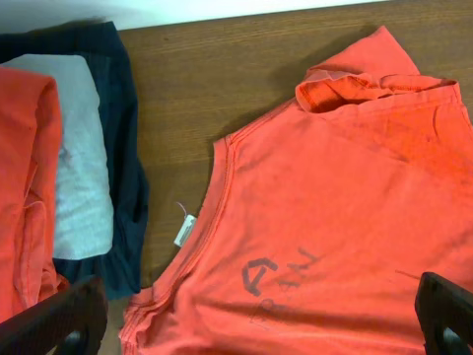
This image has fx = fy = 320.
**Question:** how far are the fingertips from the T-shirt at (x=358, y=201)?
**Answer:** Close to 263mm.

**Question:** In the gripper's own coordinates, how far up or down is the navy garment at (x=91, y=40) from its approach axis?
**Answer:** It's 57mm up in the gripper's frame.

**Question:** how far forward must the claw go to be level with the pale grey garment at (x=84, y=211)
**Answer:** I'd say 147mm.

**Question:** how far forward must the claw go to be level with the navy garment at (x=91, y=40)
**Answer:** 258mm ahead.

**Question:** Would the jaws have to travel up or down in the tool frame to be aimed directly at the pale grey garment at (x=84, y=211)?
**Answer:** It's down.

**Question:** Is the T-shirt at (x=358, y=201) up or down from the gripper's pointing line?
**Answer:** It's down.

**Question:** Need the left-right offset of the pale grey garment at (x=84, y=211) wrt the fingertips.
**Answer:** Estimate: 145mm to the left.

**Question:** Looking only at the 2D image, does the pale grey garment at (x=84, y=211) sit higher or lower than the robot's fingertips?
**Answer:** The pale grey garment at (x=84, y=211) is higher in the 2D image.

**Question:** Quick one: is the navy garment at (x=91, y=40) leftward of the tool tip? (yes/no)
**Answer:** Yes

